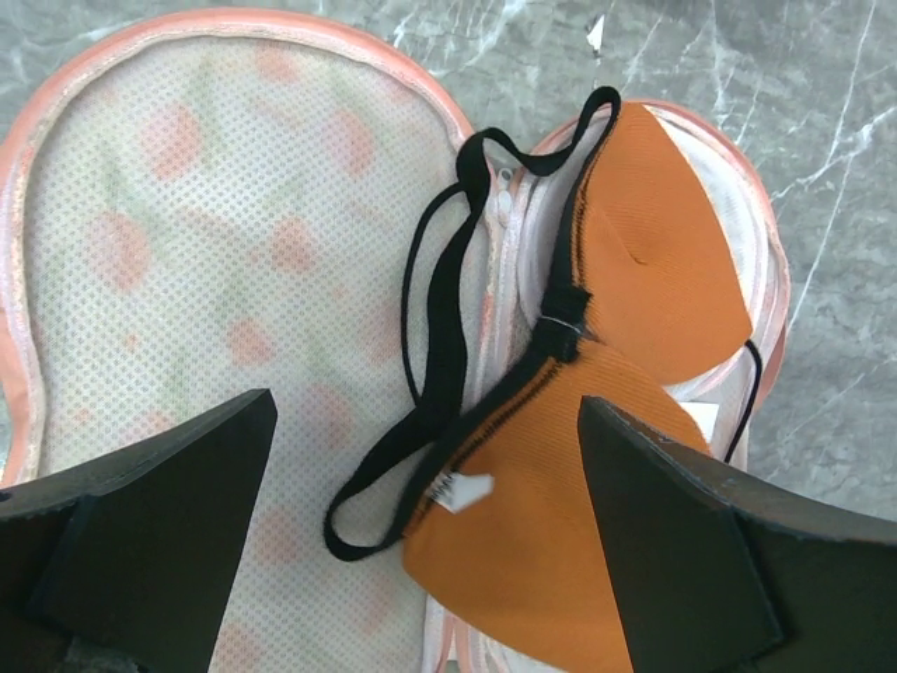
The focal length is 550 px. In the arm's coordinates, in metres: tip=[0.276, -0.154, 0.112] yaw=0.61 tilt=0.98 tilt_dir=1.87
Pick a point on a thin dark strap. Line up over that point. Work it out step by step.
Thin dark strap: at (437, 403)
Where the gripper would land: (341, 386)
Gap right in the image ≈ 0.044 m
Gap up in the image ≈ -0.007 m
Image right, in the arm's axes = (cos(yaw), sin(yaw)) = (cos(0.61), sin(0.61)) = (0.820, 0.573)
Image up, in the arm's axes = (-sin(yaw), cos(yaw)) = (-0.573, 0.820)
Move = gap right × image right + gap up × image up = 0.044 × (0.820, 0.573) + (-0.007) × (-0.573, 0.820) = (0.040, 0.019) m
New position = tip + move = (0.276, -0.154) + (0.040, 0.019) = (0.316, -0.135) m
Length of the move = √(0.040² + 0.019²) = 0.044 m
Lined up before the move (within 0.02 m)? 0.044 ≥ 0.02, so no
